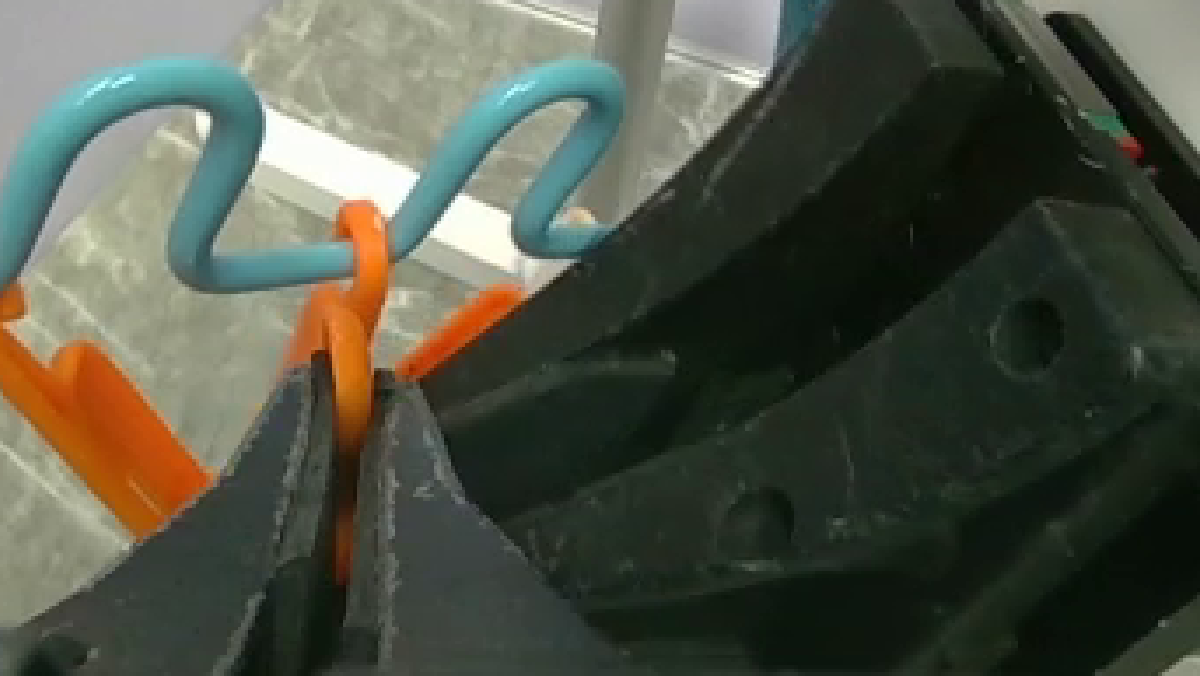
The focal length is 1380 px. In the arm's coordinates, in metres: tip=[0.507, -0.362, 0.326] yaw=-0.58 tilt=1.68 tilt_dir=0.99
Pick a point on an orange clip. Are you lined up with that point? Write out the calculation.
Orange clip: pixel (348, 380)
Going straight down, the gripper lands: below the image
Offset right in the image ≈ -0.002 m
Offset up in the image ≈ -0.006 m, ignoring height (the point only appears above the landing spot because of the viewpoint)
Image right, in the arm's axes = (cos(yaw), sin(yaw)) = (cos(-0.58), sin(-0.58)) = (0.836, -0.548)
Image up, in the arm's axes = (-sin(yaw), cos(yaw)) = (0.548, 0.836)
Move = offset right × image right + offset up × image up = -0.002 × (0.836, -0.548) + (-0.006) × (0.548, 0.836) = (-0.005, -0.004) m
Goal = tip + move = (0.507, -0.362) + (-0.005, -0.004) = (0.502, -0.366) m
Length of the move = √((-0.005)² + (-0.004)²) = 0.006 m
Lined up (within 0.02 m)? 0.006 < 0.02, so yes
